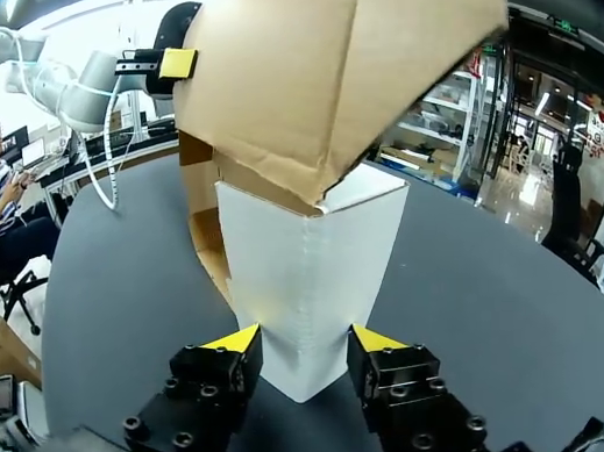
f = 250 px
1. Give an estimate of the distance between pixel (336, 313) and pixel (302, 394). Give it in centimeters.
7
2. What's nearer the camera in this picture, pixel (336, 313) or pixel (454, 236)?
pixel (336, 313)
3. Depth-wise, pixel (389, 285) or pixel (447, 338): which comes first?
pixel (447, 338)
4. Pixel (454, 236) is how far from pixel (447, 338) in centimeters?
19
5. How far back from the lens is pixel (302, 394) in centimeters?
12
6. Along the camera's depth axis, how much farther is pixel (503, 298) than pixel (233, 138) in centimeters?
12
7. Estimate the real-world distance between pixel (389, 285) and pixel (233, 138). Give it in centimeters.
20
